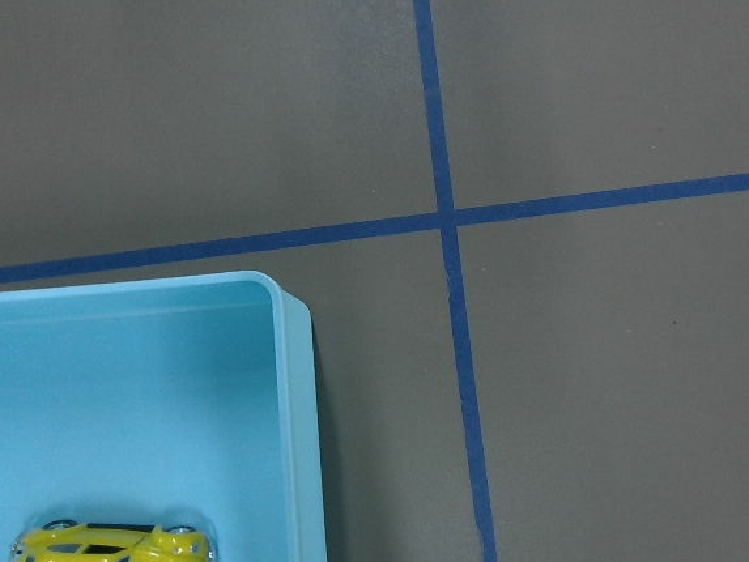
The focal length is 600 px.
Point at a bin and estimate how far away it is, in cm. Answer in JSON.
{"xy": [298, 397], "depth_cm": 29.4}
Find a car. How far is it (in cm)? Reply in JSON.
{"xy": [111, 557], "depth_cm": 33.2}
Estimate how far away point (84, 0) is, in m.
0.39
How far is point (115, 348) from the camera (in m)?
0.37
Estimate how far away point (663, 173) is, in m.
0.37
